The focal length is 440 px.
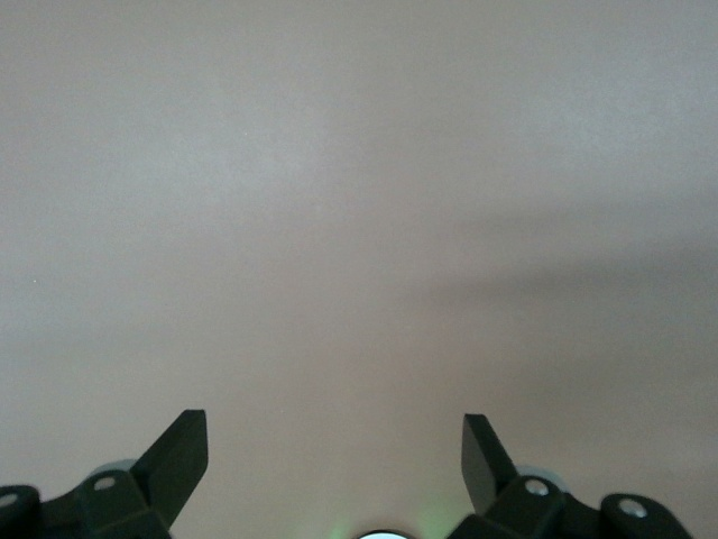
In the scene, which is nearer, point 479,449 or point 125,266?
point 479,449

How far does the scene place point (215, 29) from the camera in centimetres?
55.4

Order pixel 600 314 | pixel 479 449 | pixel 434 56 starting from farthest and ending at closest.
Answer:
pixel 600 314
pixel 434 56
pixel 479 449

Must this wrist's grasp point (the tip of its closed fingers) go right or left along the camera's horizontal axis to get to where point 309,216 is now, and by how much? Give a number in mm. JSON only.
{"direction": "left", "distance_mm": 63}

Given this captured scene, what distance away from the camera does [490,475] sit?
11.7 centimetres

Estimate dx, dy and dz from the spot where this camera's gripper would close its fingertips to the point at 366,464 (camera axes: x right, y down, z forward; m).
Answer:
(0.016, 0.229, 0.501)

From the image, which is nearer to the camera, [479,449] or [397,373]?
[479,449]

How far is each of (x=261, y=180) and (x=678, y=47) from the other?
554 mm

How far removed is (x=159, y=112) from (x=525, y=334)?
1.926 ft

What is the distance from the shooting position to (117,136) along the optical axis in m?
0.58

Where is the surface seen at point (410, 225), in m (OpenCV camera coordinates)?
(0.065, -0.067, 0.594)

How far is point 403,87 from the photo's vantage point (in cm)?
55.9

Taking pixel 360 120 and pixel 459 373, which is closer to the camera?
pixel 360 120

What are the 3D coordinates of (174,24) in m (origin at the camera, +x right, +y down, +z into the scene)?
(-0.242, -0.322, 0.555)

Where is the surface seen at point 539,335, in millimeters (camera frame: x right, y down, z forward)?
(251, 86, 616)

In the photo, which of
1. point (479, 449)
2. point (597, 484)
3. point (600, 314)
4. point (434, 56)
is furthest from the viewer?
point (597, 484)

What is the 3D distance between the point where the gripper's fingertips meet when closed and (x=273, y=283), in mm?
469

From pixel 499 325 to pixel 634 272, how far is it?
0.20 metres

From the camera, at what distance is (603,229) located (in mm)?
584

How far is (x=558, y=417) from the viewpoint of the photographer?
638 millimetres

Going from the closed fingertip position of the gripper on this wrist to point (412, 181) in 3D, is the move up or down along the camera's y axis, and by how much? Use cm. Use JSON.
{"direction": "up", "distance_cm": 18.7}

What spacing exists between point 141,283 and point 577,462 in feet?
2.29

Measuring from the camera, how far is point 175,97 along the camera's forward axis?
1.879 ft

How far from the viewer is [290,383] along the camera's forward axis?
644 mm

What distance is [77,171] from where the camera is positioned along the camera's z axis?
1.956 ft

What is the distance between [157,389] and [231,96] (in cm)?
43.9

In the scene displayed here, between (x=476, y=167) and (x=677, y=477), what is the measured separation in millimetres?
556
